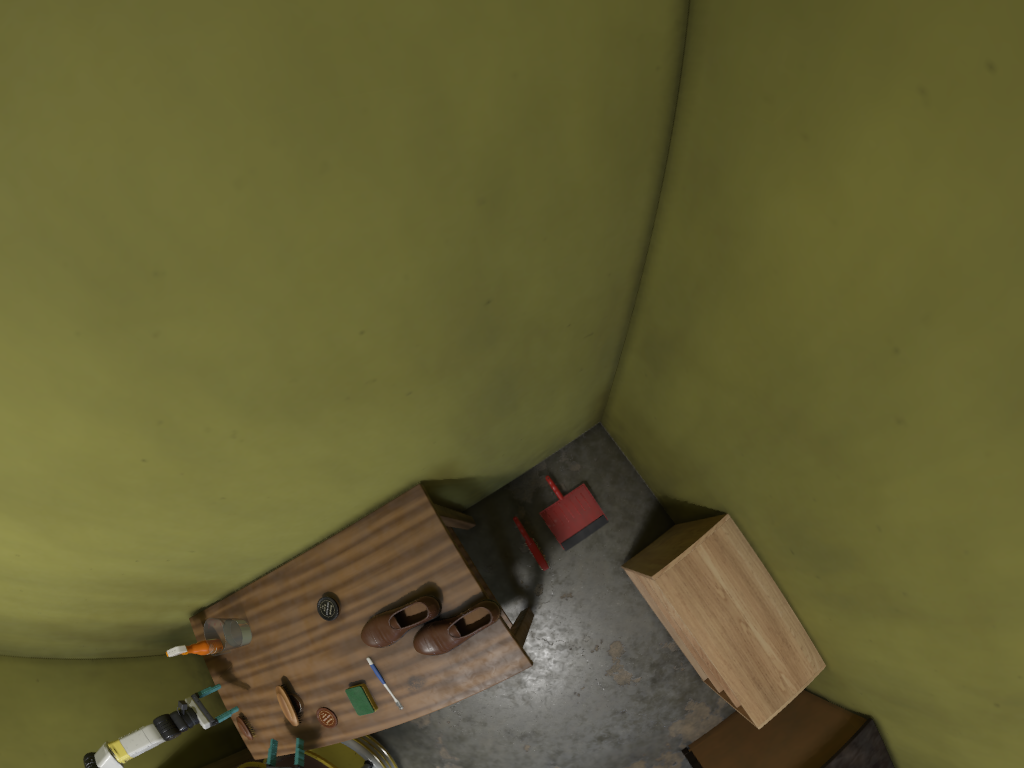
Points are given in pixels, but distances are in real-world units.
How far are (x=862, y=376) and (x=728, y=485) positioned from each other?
657 millimetres

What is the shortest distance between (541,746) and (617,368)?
176.9 cm

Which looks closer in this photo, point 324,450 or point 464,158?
point 464,158

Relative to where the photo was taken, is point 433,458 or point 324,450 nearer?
point 324,450

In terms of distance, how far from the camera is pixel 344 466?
0.781 meters

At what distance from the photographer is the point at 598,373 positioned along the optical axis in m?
1.244

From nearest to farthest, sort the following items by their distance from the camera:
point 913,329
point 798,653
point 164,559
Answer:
point 913,329 < point 164,559 < point 798,653

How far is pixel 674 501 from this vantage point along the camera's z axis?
147.7cm

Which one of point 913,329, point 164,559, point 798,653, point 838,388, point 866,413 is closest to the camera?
point 913,329

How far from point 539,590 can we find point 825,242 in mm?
1678

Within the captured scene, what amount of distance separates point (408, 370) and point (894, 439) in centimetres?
81.4

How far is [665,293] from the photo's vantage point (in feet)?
2.628

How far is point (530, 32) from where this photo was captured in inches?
10.95

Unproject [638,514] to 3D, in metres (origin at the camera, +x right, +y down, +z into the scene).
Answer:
(0.588, 0.607, 1.666)

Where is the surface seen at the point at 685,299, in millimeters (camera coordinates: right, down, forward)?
(365, -178, 746)

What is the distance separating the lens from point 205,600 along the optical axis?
929 mm

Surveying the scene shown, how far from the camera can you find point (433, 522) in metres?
1.040

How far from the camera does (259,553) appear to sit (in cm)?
88.1

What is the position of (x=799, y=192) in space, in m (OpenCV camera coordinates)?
(0.375, -0.250, 0.363)

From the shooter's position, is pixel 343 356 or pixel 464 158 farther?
pixel 343 356

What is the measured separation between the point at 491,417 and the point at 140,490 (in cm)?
83.9

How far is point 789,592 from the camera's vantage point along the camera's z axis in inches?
34.32

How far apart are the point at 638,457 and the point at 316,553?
4.341ft
